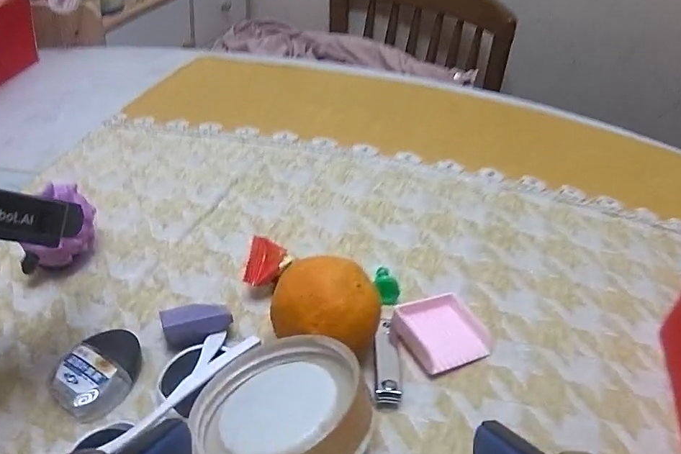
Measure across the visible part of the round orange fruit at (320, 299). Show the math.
Actual size ≈ 5.2 cm
Endpoints: (274, 285), (380, 318)
Apparent size = sqrt((380 - 274)^2 + (318 - 285)^2) = 111 px
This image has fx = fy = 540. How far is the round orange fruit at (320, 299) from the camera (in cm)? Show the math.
Distance from the camera = focal length * actual size / apparent size = 540 * 5.2 / 111 = 25.3 cm
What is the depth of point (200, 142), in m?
0.433
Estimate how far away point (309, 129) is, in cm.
45.4
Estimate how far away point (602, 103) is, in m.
1.108
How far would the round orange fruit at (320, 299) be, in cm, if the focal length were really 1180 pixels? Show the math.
Distance from the camera = focal length * actual size / apparent size = 1180 * 5.2 / 111 = 55.3 cm
